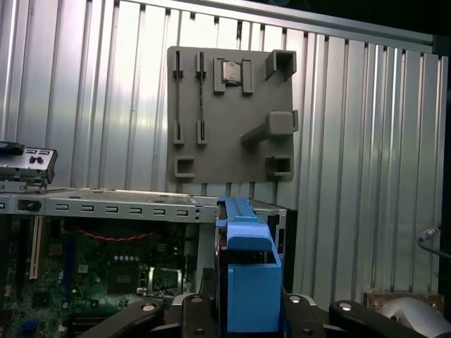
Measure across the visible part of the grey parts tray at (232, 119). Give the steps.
Actual size ≈ 21.6 cm
Edge pixels: (232, 182), (233, 50)
Apparent size = √((233 − 232)² + (182 − 50)²) = 132 px
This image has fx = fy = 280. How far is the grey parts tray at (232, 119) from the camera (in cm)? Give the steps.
Depth = focal length × actual size / apparent size = 280 × 21.6 / 132 = 45.8 cm
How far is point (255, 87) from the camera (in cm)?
46.1
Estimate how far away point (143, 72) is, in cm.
44.1
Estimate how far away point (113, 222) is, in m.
0.410
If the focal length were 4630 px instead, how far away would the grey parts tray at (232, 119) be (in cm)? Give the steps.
Depth = focal length × actual size / apparent size = 4630 × 21.6 / 132 = 757.6 cm
